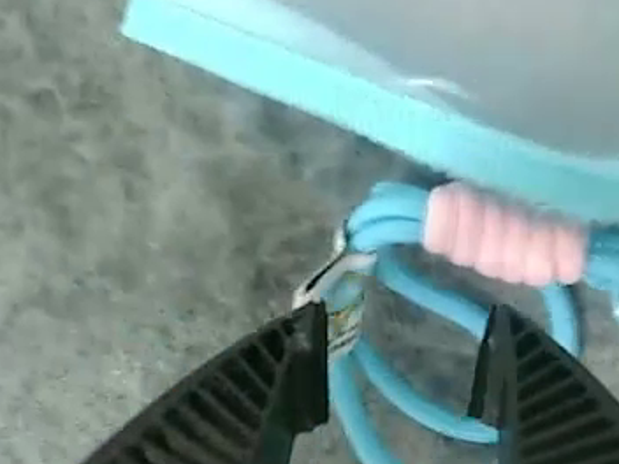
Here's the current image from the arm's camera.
less depth (pixel x=4, y=187 vs pixel x=349, y=292) ... Pixel x=349, y=292.
less depth (pixel x=442, y=322 vs pixel x=132, y=137) ... Pixel x=442, y=322.
less depth (pixel x=139, y=362 vs pixel x=394, y=69) ... Pixel x=394, y=69.
